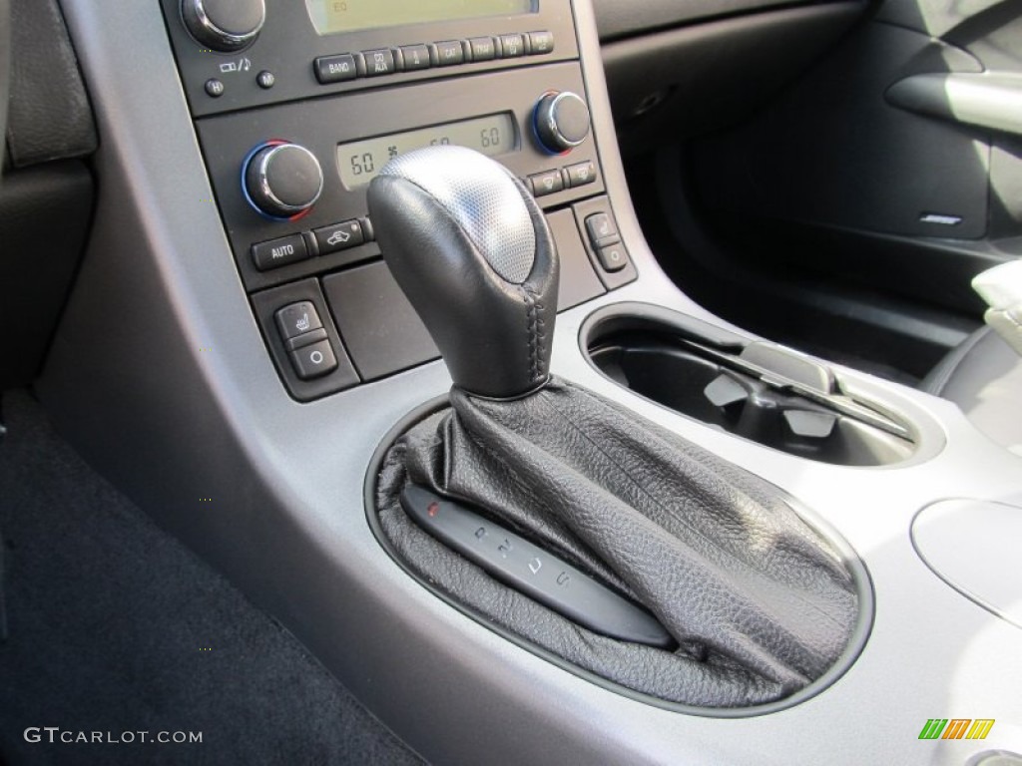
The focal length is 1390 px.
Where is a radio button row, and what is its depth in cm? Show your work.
Location: (430, 55)
Edges: (213, 95), (553, 40)
Span in the image = √((553 - 213)² + (95 - 40)²) = 344 px
True span ≈ 15.3 cm
Depth = focal length × true span / span in the image = 1390 × 15.3 / 344 = 61.8 cm
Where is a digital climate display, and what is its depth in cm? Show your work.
Location: (402, 143)
Edges: (337, 164), (513, 125)
Span in the image = √((513 - 337)² + (164 - 125)²) = 180 px
True span ≈ 8.1 cm
Depth = focal length × true span / span in the image = 1390 × 8.1 / 180 = 62.5 cm
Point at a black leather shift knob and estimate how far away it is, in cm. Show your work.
Location: (471, 264)
Edges: (418, 151), (528, 391)
Span in the image = √((528 - 418)² + (391 - 151)²) = 264 px
True span ≈ 9.7 cm
Depth = focal length × true span / span in the image = 1390 × 9.7 / 264 = 51.1 cm
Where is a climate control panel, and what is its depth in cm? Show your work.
Location: (352, 142)
Edges: (218, 200), (586, 109)
Span in the image = √((586 - 218)² + (200 - 109)²) = 379 px
True span ≈ 16.4 cm
Depth = focal length × true span / span in the image = 1390 × 16.4 / 379 = 60.1 cm
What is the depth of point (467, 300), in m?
0.504
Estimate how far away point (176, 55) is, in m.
0.555
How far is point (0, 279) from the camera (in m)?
0.591
